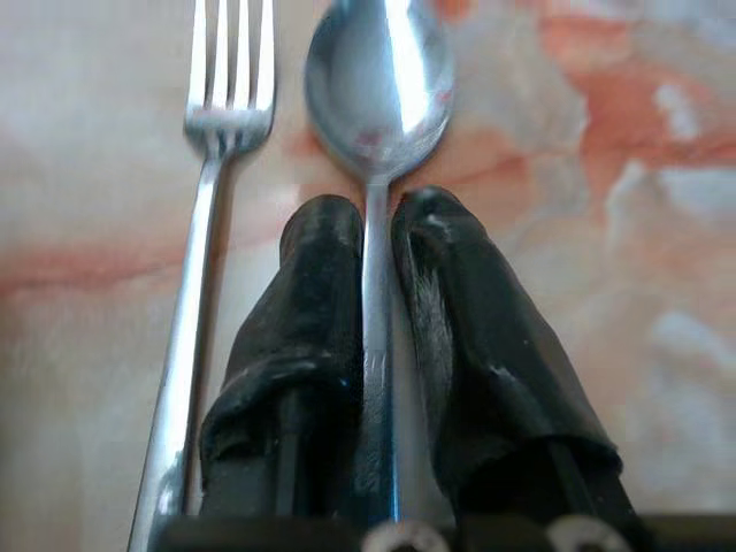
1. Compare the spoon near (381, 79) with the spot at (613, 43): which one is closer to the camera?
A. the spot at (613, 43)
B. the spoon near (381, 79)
B. the spoon near (381, 79)
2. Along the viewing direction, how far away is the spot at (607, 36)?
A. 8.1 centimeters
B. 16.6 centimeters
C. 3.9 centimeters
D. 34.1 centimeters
B. 16.6 centimeters
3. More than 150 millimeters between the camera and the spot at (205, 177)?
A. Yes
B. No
B. No
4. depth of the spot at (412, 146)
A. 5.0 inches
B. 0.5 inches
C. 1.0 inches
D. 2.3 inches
A. 5.0 inches
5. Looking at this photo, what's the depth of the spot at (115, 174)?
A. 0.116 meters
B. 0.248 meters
A. 0.116 meters
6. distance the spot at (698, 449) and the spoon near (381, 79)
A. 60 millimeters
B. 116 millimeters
B. 116 millimeters
